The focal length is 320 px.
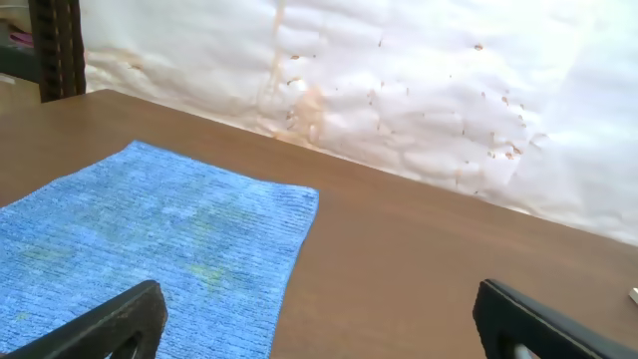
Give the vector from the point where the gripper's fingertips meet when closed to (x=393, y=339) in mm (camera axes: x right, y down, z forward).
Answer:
(75, 111, 202)

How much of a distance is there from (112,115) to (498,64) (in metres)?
0.66

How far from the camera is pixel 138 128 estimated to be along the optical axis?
0.55 metres

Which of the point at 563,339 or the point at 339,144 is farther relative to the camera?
the point at 339,144

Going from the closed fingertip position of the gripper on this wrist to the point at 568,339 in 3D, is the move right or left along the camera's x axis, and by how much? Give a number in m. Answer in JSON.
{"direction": "right", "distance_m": 0.049}

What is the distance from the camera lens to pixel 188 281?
29.8 cm

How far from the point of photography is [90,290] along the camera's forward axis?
0.876 ft

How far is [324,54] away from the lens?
1.836ft

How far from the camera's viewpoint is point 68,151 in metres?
0.44

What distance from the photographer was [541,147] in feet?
1.81

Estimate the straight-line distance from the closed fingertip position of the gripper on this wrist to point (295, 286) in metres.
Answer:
0.24

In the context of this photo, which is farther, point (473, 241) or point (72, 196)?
point (473, 241)

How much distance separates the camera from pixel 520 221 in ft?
1.85

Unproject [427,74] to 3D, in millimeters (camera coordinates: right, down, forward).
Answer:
(193, -179, 541)

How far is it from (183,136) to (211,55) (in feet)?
0.54

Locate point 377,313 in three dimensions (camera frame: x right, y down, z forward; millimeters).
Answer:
(65, 132, 320)

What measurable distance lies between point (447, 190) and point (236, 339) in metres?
0.48

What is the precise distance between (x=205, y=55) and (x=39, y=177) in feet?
1.12

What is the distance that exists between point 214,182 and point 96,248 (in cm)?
17.1

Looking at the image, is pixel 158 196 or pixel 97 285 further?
pixel 158 196

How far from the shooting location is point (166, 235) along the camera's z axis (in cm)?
34.0

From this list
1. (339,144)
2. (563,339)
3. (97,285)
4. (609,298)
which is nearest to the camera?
(563,339)

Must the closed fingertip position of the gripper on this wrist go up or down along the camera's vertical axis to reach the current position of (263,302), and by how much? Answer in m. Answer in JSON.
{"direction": "down", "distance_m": 0.076}

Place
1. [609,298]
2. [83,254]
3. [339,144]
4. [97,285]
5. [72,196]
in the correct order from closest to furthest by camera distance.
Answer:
1. [97,285]
2. [83,254]
3. [72,196]
4. [609,298]
5. [339,144]

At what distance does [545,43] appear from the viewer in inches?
19.41

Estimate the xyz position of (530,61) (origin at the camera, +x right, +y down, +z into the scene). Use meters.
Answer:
(0.345, -0.189, 0.506)

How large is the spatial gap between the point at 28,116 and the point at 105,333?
0.59 m
